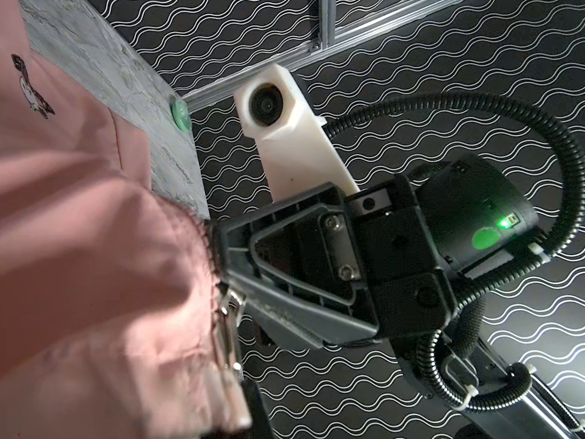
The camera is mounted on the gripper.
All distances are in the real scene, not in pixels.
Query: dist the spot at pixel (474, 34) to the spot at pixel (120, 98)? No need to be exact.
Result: about 0.77 meters
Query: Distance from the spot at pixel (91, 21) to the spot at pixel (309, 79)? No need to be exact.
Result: about 0.50 meters
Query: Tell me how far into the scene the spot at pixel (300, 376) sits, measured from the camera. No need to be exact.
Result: about 0.72 meters
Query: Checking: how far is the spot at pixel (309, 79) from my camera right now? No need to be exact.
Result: about 0.77 meters
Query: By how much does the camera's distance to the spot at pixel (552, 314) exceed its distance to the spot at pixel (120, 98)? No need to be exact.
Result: about 0.22 meters
